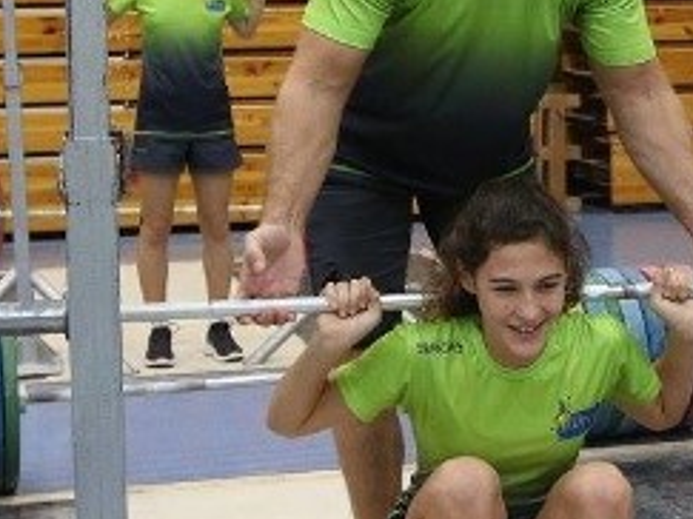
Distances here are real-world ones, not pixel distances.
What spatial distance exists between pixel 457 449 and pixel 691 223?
524mm

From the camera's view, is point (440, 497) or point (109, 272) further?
point (440, 497)

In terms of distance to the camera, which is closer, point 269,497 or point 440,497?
point 440,497

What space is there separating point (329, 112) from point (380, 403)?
17.4 inches

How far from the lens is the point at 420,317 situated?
2.81 meters

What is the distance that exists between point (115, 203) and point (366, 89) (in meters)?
0.88

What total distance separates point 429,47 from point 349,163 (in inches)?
11.0

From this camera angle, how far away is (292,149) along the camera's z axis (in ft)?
8.85

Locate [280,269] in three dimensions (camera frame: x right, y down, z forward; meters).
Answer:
(-0.09, 0.01, 2.61)

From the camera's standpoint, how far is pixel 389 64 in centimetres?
286

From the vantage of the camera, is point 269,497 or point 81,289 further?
point 269,497

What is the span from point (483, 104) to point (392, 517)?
73 centimetres

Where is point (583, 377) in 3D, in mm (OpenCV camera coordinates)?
(365, 183, 2798)

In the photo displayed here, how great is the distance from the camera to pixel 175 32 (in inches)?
224

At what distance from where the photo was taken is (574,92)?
1000cm

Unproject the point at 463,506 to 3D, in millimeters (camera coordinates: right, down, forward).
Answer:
(171, 362, 2673)

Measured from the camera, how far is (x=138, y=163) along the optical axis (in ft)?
18.8

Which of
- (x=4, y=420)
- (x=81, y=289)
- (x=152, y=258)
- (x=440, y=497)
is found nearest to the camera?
(x=81, y=289)

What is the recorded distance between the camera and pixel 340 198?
299 cm

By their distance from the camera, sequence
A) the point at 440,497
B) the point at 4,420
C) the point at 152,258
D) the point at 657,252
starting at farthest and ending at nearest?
the point at 657,252
the point at 152,258
the point at 4,420
the point at 440,497

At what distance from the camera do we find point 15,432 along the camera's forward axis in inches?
167

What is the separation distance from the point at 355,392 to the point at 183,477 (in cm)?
196

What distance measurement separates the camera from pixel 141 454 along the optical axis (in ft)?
15.9
